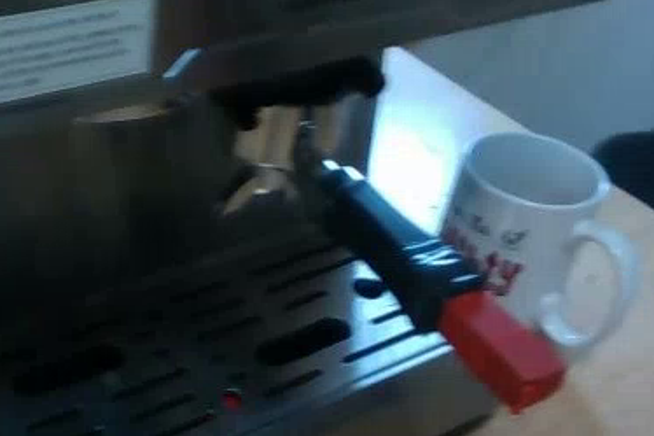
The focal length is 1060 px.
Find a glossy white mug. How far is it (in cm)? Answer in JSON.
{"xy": [542, 223], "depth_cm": 57.1}
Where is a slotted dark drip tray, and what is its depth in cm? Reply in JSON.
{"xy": [14, 431], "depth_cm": 45.1}
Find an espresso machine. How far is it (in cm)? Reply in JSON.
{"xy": [49, 314], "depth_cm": 51.2}
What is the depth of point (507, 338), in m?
0.37
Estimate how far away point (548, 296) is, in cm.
61.0
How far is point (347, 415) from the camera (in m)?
0.49
